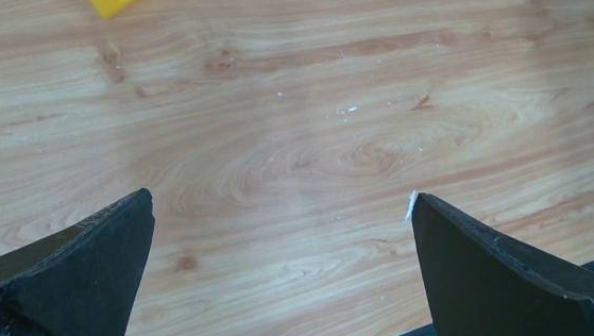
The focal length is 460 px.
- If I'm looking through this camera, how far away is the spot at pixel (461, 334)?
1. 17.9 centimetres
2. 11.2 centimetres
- 2. 11.2 centimetres
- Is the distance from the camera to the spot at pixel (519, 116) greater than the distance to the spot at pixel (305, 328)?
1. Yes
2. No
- 1. Yes
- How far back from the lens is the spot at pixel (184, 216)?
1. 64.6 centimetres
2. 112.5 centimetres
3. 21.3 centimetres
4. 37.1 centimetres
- 4. 37.1 centimetres
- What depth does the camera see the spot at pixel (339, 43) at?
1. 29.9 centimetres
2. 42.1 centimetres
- 2. 42.1 centimetres
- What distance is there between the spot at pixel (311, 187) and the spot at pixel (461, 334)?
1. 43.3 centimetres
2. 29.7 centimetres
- 2. 29.7 centimetres
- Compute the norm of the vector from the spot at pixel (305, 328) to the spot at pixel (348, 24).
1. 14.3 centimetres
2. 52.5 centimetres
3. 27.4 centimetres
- 3. 27.4 centimetres
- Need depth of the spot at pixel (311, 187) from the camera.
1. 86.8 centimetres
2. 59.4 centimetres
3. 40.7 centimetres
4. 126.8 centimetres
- 3. 40.7 centimetres
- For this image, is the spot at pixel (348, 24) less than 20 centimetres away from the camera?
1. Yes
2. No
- 2. No
